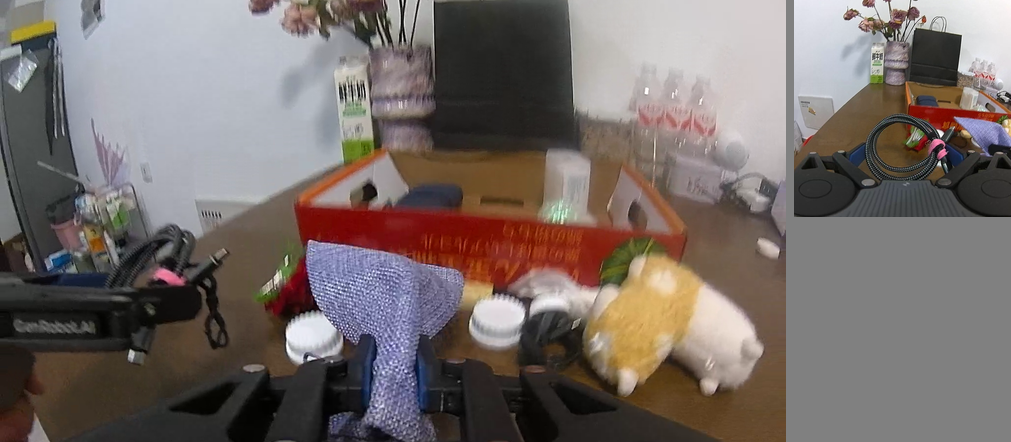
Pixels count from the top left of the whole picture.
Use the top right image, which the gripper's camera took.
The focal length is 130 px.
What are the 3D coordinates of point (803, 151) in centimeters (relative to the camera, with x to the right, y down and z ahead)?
(-22.6, 9.3, 22.0)

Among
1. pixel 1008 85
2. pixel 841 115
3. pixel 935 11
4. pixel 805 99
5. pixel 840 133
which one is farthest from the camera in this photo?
pixel 805 99

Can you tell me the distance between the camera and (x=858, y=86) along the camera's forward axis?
0.869m

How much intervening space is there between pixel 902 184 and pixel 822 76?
105.0 cm

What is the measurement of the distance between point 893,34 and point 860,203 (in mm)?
713

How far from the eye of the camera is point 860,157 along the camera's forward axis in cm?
12.7

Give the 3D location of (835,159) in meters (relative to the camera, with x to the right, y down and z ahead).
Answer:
(-0.049, 0.036, 0.081)

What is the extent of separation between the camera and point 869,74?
82.6 cm

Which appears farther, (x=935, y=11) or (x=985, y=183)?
(x=935, y=11)

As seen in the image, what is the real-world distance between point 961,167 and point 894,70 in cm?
67.1

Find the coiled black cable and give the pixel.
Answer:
[900, 147]

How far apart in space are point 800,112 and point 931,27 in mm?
1351

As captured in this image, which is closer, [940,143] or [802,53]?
[940,143]

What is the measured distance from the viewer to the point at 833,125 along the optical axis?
1.070ft

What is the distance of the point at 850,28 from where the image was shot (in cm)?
70.3

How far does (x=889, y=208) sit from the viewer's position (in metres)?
0.040

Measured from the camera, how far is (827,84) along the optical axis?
2.878 feet

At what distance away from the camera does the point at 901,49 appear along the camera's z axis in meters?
0.634
